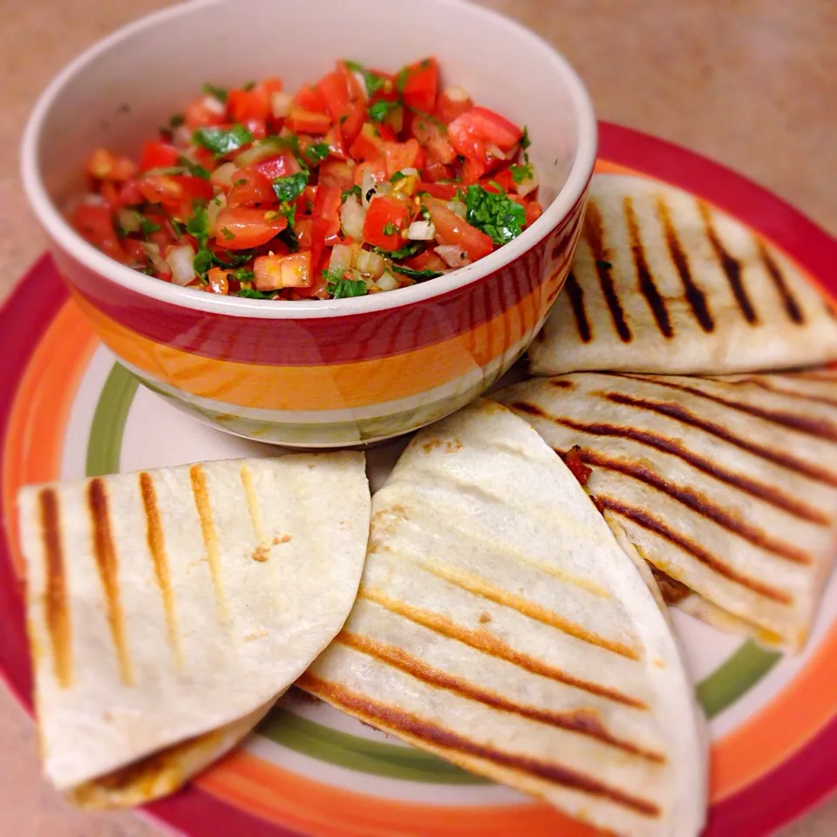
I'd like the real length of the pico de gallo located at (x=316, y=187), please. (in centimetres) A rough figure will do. 13 cm.
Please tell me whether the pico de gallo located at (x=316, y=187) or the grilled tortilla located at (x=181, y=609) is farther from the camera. The pico de gallo.
